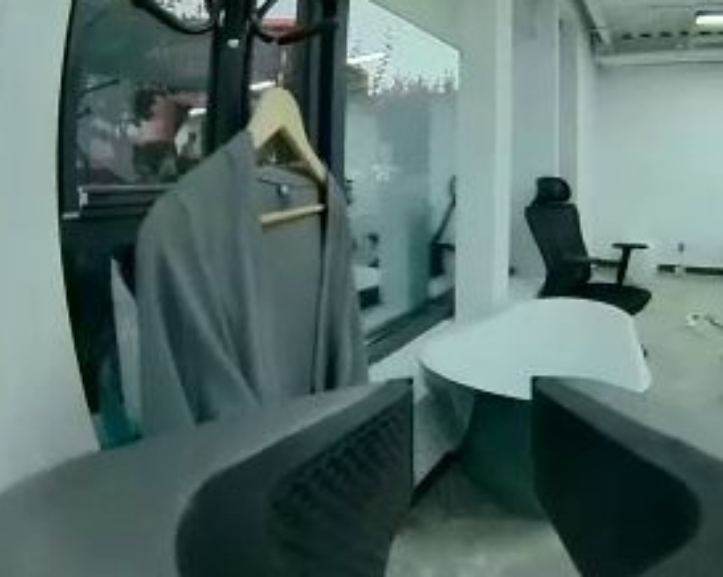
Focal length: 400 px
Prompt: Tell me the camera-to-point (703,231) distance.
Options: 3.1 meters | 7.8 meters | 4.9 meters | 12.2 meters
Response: 3.1 meters

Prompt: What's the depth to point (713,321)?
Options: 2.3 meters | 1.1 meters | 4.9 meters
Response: 2.3 meters

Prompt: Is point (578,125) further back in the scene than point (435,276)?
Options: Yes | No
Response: Yes

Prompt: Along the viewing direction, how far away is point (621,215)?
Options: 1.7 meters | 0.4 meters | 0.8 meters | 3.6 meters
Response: 3.6 meters

